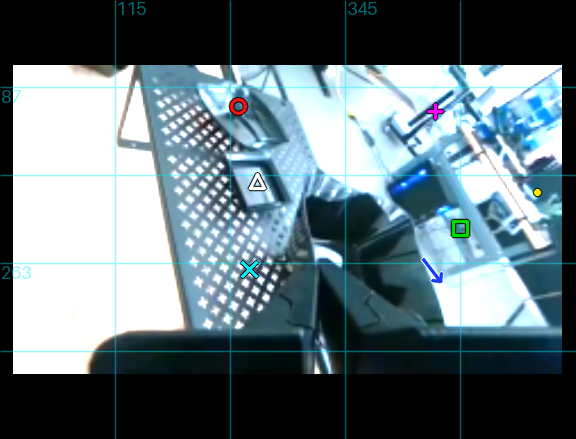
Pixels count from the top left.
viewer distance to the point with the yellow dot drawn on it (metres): 2.76
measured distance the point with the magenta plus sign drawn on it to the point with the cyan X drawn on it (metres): 3.82
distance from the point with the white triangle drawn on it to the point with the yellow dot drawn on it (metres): 3.51
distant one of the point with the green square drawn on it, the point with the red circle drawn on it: point with the green square drawn on it
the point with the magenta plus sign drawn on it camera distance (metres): 3.36
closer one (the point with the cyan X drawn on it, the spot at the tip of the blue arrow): point with the cyan X drawn on it
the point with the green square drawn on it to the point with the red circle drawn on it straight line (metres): 3.07
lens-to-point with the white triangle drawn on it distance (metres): 0.29
